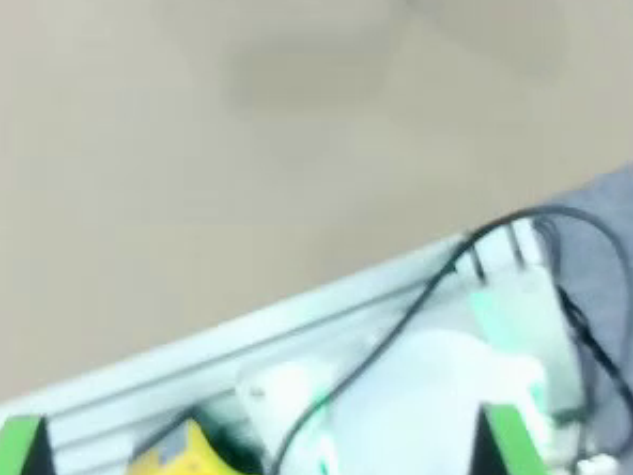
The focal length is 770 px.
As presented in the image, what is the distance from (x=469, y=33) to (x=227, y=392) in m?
0.334

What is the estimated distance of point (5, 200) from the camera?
35.9 centimetres

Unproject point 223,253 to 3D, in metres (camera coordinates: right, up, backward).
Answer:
(-0.045, -0.008, -0.379)

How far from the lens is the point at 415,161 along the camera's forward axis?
0.367 meters

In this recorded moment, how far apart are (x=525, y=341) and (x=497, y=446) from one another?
45.1cm

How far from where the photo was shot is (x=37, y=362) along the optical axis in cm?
39.7

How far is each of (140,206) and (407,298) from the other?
0.230 m

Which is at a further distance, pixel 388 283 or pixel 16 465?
pixel 388 283

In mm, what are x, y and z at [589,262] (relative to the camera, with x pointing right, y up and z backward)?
(507, -48, -1393)

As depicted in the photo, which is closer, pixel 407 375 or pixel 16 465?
pixel 16 465

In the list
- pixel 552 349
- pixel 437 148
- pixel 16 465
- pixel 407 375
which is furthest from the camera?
pixel 552 349

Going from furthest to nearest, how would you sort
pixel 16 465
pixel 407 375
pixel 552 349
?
1. pixel 552 349
2. pixel 407 375
3. pixel 16 465

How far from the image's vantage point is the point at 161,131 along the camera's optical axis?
351 millimetres

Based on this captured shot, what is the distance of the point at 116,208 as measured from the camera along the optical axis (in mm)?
365

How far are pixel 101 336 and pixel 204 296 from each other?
0.196 feet

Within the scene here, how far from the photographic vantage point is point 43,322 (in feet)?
1.270

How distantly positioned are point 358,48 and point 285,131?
51mm

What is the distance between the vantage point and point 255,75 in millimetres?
344

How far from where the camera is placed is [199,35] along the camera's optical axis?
1.098 ft

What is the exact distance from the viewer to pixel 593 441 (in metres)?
0.551

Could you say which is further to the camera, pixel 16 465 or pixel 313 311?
pixel 313 311

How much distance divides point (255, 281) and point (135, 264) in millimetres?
60

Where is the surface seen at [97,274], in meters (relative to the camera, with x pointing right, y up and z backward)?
(-0.109, -0.019, -0.379)
